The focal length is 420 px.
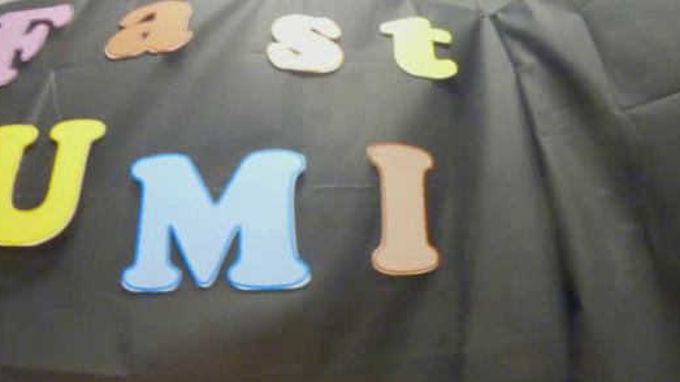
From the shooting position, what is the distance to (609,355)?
0.770m

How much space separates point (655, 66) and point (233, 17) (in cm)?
118.6

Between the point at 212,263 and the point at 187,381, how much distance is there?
290mm

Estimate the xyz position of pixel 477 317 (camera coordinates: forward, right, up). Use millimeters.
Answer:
(926, 336, -344)

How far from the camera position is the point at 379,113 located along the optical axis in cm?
112.3

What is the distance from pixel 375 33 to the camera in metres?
1.244

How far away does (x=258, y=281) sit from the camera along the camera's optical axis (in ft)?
2.805

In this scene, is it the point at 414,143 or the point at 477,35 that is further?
the point at 477,35

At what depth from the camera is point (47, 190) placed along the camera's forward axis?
81.0 cm

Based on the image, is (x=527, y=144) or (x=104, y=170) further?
(x=527, y=144)

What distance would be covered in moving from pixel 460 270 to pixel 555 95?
708mm

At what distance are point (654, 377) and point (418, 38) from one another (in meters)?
1.315

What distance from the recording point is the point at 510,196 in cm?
105.4

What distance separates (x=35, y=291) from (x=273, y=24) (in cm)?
102.0

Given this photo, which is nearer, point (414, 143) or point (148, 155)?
point (148, 155)

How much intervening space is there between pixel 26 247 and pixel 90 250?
17.0 centimetres

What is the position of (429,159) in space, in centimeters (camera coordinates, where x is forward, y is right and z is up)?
(110.6, 24.0, 10.2)

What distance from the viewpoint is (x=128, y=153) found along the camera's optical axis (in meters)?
0.888

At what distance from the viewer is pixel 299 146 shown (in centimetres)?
101.7

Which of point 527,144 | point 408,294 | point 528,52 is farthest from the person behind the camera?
point 528,52

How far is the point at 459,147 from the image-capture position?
1.171 meters

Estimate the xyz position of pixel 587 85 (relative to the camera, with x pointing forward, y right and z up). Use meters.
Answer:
(1.028, 0.704, 0.380)

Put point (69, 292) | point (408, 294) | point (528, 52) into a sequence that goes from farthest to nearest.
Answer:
1. point (528, 52)
2. point (408, 294)
3. point (69, 292)
